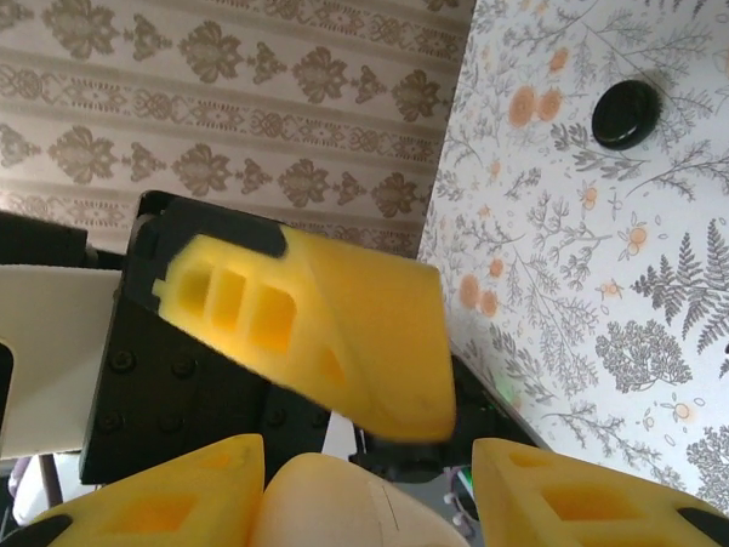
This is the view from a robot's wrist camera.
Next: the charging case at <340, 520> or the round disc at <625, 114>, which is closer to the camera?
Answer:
charging case
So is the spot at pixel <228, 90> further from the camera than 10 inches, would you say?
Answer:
yes
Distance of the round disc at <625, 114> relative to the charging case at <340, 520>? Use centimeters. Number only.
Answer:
35
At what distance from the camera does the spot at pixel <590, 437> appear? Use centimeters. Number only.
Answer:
37
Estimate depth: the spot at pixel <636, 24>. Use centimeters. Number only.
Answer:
35
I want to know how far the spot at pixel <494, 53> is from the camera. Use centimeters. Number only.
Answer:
52
